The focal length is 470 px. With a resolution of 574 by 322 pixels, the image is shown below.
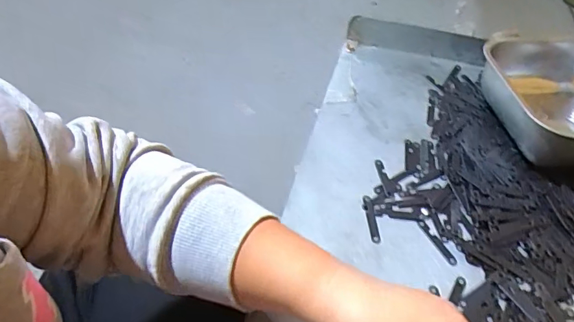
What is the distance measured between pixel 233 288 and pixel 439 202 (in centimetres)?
24.4

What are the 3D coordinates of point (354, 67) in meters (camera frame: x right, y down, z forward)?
(0.087, -0.121, 0.612)

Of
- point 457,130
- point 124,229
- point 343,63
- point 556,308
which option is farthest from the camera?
point 343,63

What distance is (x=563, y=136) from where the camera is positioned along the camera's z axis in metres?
0.451

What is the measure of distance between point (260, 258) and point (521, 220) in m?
0.277

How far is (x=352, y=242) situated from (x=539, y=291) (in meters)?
0.165

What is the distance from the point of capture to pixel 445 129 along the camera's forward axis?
54.7cm

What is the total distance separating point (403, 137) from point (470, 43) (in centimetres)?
18.1

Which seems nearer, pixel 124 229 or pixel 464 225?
pixel 124 229

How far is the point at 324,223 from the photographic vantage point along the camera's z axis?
1.472 ft

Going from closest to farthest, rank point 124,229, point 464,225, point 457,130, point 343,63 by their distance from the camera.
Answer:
point 124,229, point 464,225, point 457,130, point 343,63

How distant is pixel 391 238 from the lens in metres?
0.446

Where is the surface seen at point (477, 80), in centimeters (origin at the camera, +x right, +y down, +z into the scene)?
(24.6, -10.5, 61.5)

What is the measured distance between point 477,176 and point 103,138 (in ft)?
1.188

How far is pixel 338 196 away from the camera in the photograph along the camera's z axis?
1.543 feet

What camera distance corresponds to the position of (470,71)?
615 millimetres

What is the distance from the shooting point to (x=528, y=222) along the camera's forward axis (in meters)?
0.448

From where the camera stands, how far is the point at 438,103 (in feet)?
1.903

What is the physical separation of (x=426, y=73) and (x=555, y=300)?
0.320m

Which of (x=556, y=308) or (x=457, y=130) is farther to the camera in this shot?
(x=457, y=130)

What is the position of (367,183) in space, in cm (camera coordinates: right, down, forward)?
(8.3, 2.3, 48.7)

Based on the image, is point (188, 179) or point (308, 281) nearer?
point (308, 281)

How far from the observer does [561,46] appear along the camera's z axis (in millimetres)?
571
